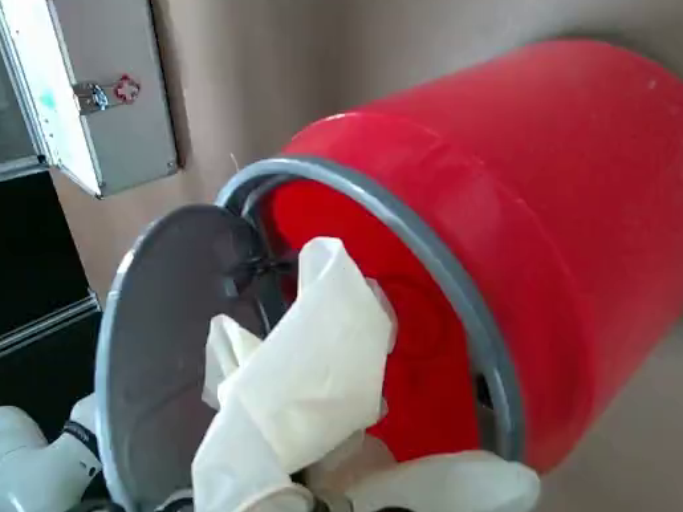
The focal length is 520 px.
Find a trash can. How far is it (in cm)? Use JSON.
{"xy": [531, 199], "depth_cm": 16.7}
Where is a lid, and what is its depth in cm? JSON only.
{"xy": [183, 273], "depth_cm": 19.4}
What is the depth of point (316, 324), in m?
0.129
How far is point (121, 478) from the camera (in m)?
0.147
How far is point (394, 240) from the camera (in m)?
0.189
